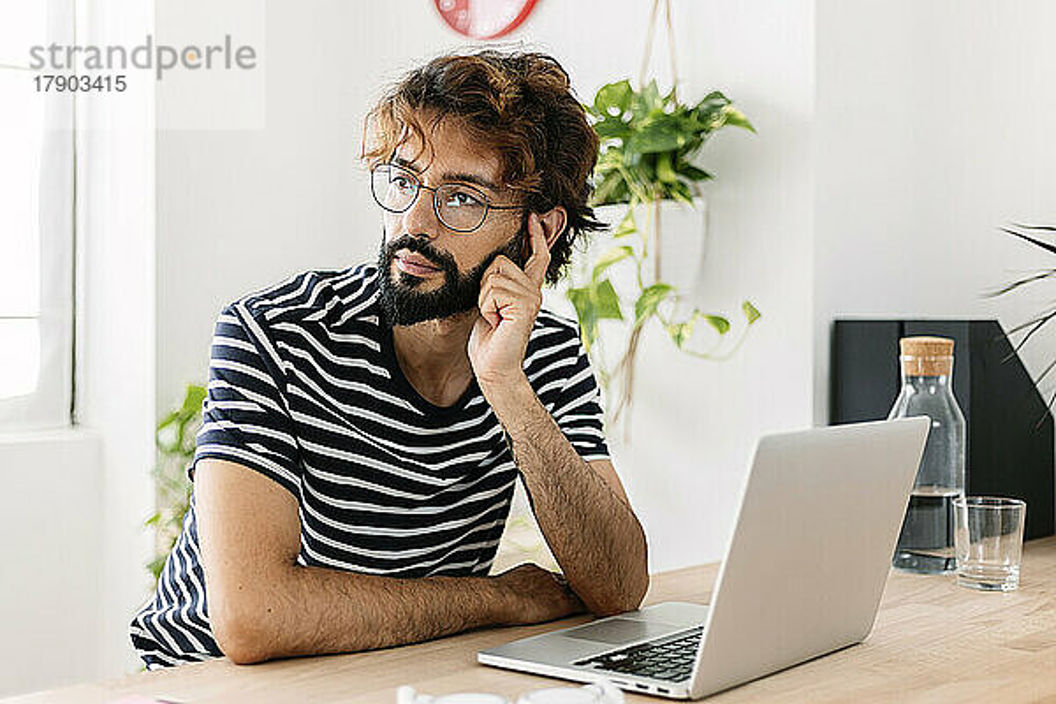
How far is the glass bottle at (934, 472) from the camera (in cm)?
302.2
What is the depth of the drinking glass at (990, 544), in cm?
289.8
